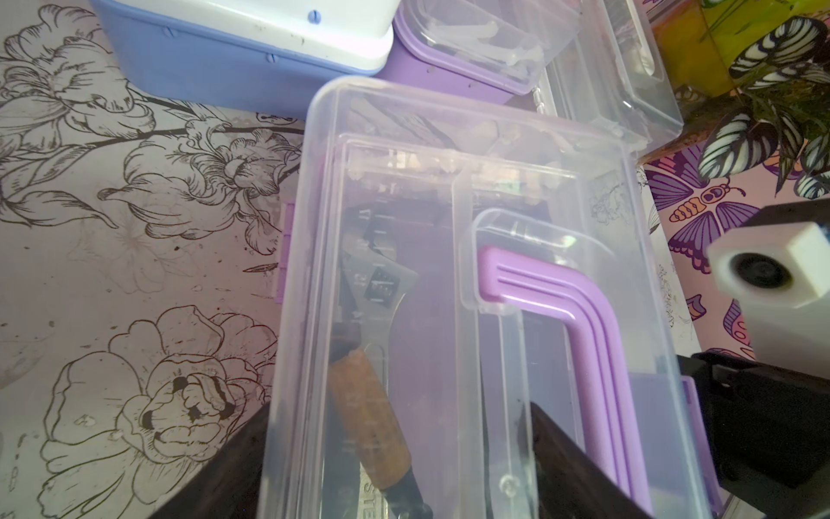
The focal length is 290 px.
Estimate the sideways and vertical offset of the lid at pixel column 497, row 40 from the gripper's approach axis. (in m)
right 0.074 and up 0.126
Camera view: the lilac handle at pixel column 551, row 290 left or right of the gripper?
right
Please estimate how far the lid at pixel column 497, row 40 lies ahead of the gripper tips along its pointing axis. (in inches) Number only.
8.4
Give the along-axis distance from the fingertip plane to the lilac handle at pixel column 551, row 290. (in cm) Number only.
2.1
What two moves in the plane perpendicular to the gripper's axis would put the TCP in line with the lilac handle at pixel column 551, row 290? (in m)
right 0.051 and up 0.033
